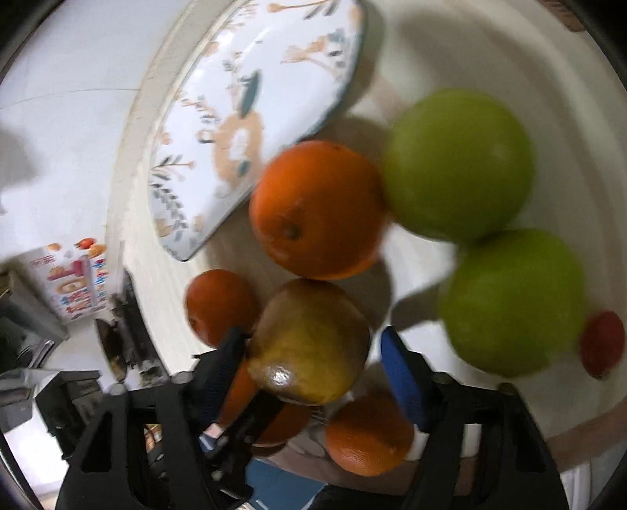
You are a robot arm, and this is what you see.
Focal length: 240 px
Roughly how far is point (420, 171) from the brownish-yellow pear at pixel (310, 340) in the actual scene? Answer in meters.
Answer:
About 0.072 m apart.
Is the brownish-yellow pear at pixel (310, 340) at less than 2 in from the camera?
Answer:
nope
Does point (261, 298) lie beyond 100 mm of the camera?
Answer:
yep
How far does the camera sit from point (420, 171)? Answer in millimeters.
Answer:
Maybe 64 mm.
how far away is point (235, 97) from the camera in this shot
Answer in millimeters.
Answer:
Somewhere near 153 mm.
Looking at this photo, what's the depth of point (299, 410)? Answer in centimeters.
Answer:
15.3 cm, roughly.
